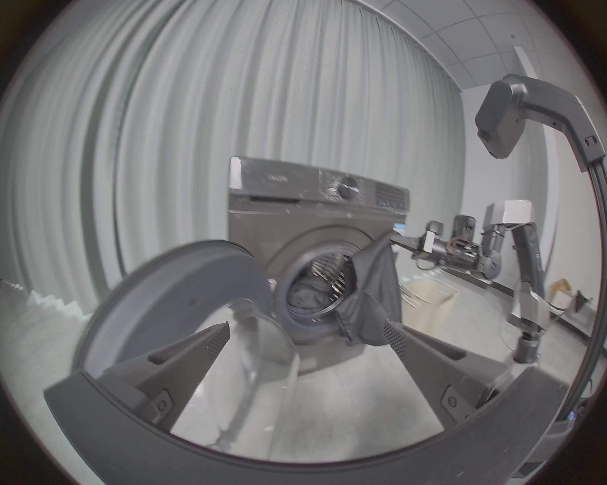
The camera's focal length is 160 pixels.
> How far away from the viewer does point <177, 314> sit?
around 4.6 in
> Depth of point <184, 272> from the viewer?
around 5.0 in
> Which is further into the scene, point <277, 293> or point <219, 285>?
point <277, 293>
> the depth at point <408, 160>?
around 47.1 in
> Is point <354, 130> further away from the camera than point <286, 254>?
yes
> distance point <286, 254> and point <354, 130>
around 40.5 in
